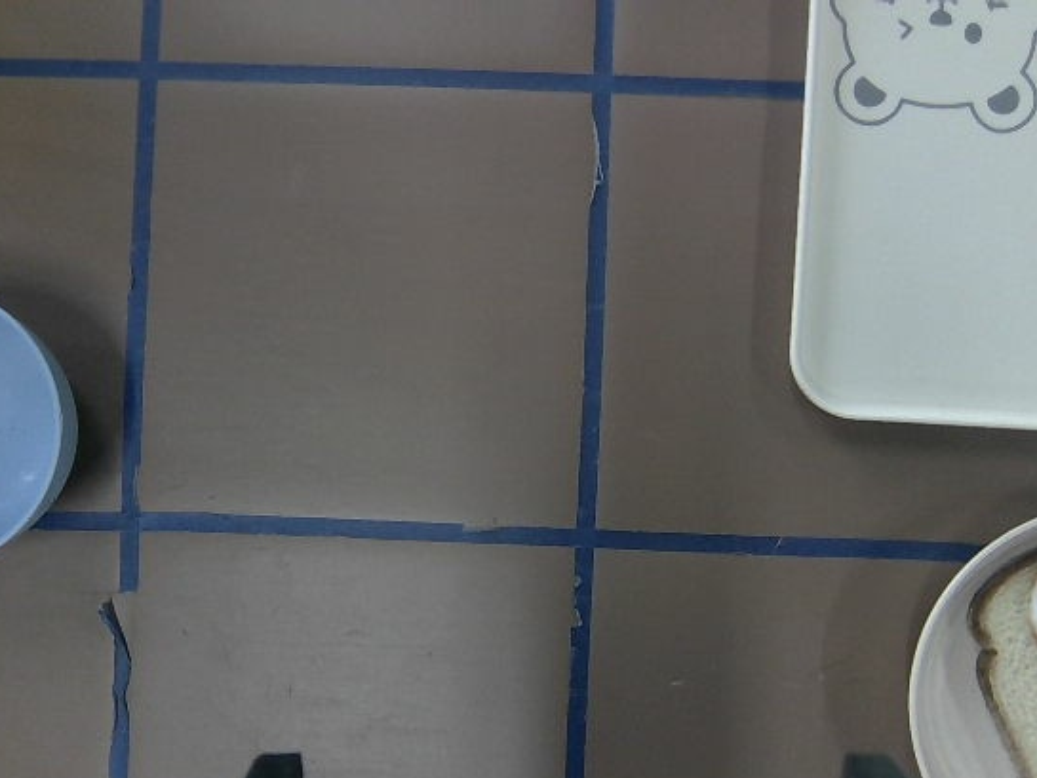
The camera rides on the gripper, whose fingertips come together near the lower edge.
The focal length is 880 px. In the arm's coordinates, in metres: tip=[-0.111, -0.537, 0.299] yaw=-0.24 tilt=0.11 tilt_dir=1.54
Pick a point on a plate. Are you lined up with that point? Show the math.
Plate: pixel (948, 723)
Going straight down, the gripper lands at: (536, 570)
Error right in the image ≈ 0.213 m
Error up in the image ≈ -0.080 m
Image right, in the arm's axes = (cos(yaw), sin(yaw)) = (cos(-0.24), sin(-0.24)) = (0.971, -0.238)
Image up, in the arm's axes = (-sin(yaw), cos(yaw)) = (0.238, 0.971)
Move = error right * image right + error up * image up = 0.213 * (0.971, -0.238) + (-0.080) * (0.238, 0.971) = (0.188, -0.128) m
Target = tip + move = (-0.111, -0.537) + (0.188, -0.128) = (0.077, -0.665) m
Length of the move = sqrt(0.188^2 + (-0.128)^2) = 0.227 m
Lined up (within 0.02 m)? 0.227 >= 0.02, so no
